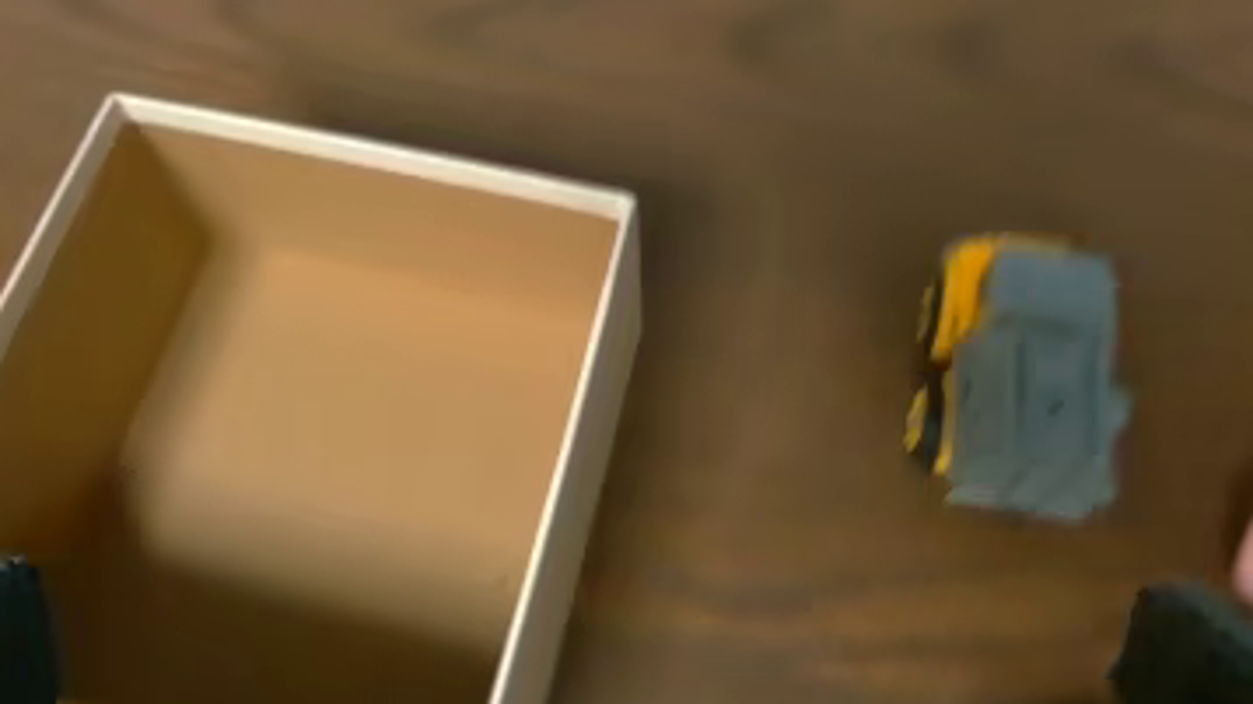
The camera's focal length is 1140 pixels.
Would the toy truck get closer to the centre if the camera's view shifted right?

yes

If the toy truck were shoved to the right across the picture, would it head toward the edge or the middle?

the edge

